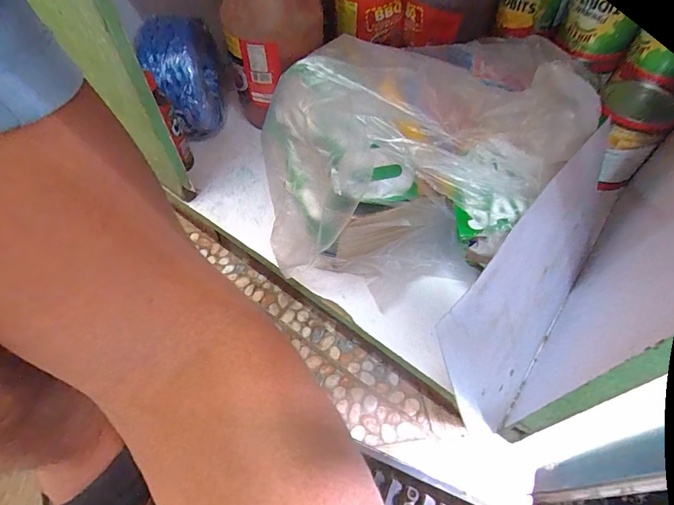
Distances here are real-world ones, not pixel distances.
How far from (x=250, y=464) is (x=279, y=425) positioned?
2.0 cm

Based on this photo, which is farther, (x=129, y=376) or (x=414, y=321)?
(x=414, y=321)

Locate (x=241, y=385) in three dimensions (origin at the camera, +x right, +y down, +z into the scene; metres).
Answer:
(-0.043, 0.061, 0.174)

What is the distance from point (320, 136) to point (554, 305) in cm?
31.2

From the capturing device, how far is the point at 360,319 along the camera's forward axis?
17.69 inches

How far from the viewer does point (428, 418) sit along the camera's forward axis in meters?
0.491

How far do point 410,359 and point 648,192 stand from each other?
0.461 m

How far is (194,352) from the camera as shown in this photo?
0.567 ft

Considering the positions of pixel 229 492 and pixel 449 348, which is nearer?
pixel 229 492

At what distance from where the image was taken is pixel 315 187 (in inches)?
15.63

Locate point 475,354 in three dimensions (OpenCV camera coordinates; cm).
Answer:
(10.9, 8.0, 29.9)

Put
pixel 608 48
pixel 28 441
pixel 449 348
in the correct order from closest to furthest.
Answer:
pixel 28 441, pixel 449 348, pixel 608 48

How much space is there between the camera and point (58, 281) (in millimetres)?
132

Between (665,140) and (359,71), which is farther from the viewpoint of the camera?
(665,140)

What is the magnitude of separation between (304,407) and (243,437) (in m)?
0.031

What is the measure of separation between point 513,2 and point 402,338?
0.550 m

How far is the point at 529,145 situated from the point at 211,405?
1.040 feet

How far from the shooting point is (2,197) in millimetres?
116

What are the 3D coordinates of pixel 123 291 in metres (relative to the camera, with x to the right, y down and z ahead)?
(-0.084, 0.015, 0.150)

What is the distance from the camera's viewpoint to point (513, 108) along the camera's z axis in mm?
345

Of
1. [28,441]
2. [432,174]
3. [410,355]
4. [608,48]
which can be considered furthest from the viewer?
[608,48]

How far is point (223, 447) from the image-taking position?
16.7 cm

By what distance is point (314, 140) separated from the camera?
349 millimetres
